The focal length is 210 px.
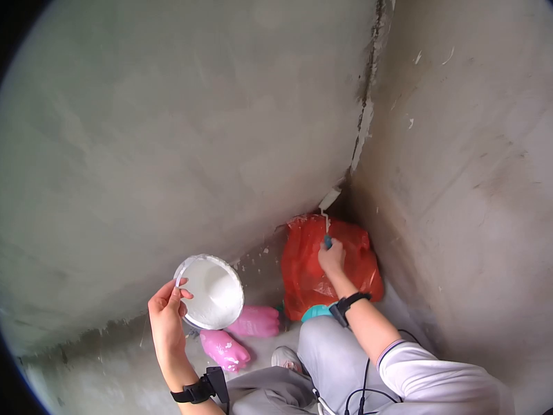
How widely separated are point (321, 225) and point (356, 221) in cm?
15.6

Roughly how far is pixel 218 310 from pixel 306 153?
1.599 feet

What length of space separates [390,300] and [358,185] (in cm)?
53.1

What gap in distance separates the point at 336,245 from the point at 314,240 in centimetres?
20.4

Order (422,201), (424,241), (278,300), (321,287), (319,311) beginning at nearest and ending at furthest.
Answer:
(422,201)
(424,241)
(319,311)
(321,287)
(278,300)

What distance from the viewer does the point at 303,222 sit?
2.606ft

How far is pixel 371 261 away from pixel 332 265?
26.6 centimetres

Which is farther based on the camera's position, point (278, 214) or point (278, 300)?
point (278, 300)

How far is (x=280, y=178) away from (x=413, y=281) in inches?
22.00

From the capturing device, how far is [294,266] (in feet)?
2.56

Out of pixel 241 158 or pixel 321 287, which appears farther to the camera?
pixel 321 287

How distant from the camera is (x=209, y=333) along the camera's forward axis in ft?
2.38

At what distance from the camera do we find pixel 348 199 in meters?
0.80

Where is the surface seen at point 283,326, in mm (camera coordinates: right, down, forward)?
(18, 475, 749)

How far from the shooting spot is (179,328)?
27.7cm

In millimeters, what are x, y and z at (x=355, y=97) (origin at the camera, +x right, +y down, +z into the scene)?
(177, -257, 420)

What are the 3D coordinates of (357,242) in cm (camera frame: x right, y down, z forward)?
(28.1, 12.2, 69.2)

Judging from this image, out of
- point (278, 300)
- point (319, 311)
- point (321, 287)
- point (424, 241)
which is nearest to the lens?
point (424, 241)

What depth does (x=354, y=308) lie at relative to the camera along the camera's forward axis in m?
0.42

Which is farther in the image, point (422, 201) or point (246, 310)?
point (246, 310)

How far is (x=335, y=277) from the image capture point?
0.50 m

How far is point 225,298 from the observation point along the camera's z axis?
0.57m

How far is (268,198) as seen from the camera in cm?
63.6
